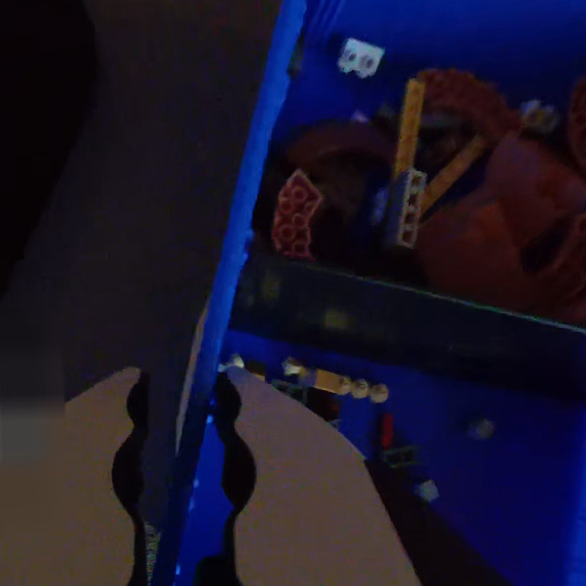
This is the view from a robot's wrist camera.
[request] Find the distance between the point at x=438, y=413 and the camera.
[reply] around 9.3 inches
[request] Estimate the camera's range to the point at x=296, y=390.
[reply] around 8.3 inches
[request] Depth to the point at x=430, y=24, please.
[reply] around 10.0 inches
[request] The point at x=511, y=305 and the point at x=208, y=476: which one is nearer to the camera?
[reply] the point at x=208, y=476
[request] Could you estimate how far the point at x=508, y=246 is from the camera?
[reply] around 8.9 inches
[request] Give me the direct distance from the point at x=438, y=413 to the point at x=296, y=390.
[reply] around 2.6 inches
